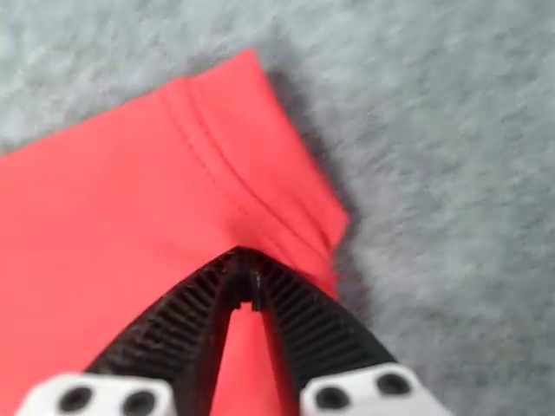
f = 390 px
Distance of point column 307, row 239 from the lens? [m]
about 0.121 metres
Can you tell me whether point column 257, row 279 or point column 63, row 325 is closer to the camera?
point column 257, row 279
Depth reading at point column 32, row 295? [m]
about 0.135 metres
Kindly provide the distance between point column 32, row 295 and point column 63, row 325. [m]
about 0.015 metres
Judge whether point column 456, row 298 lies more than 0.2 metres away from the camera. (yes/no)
no
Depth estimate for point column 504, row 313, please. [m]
about 0.130 metres
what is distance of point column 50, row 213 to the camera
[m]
about 0.127 metres
